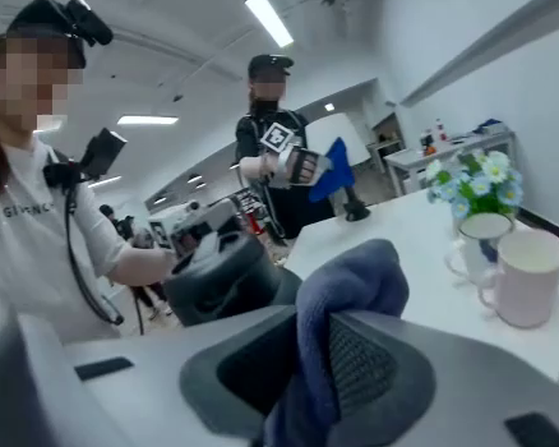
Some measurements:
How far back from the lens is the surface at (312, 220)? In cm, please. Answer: 91.6 cm.
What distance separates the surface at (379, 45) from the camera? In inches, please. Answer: 87.1 in.
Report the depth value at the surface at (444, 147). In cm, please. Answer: 115.9 cm.
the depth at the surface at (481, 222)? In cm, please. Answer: 18.6 cm.
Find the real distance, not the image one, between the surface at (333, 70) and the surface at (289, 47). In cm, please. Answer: 98.1 cm.
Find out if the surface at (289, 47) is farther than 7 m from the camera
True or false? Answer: False.
